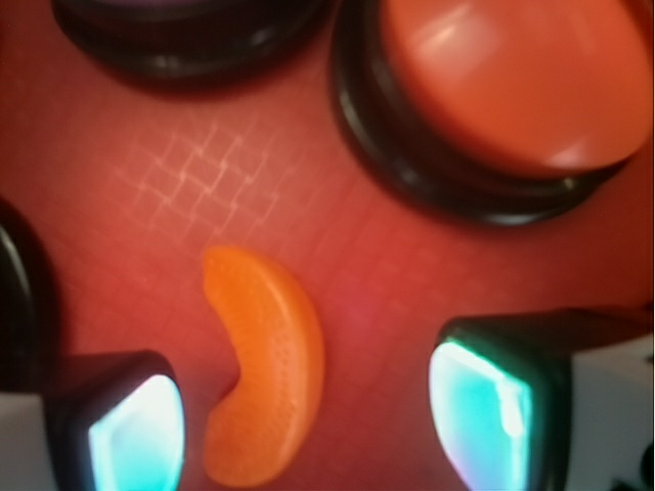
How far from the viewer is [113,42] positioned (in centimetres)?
7.9

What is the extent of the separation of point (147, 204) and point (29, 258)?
0.114 ft

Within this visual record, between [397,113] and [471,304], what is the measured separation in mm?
56

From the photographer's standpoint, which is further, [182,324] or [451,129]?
[182,324]

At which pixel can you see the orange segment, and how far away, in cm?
(263,368), 7.7 cm

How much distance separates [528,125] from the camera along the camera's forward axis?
0.064 metres

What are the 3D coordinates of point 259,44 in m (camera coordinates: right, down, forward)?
(-0.013, -0.053, 0.084)

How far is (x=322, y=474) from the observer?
0.296ft

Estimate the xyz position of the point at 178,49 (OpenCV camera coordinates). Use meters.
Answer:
(-0.032, -0.049, 0.079)

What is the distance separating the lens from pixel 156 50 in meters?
0.080

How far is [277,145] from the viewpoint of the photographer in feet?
0.310

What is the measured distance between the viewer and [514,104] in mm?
65

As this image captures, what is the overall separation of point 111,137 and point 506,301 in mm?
122

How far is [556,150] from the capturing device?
0.211ft

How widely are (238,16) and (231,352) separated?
3.28 inches

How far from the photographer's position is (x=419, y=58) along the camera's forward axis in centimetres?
6.6

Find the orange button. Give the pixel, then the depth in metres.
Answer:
[512, 83], 0.065 metres
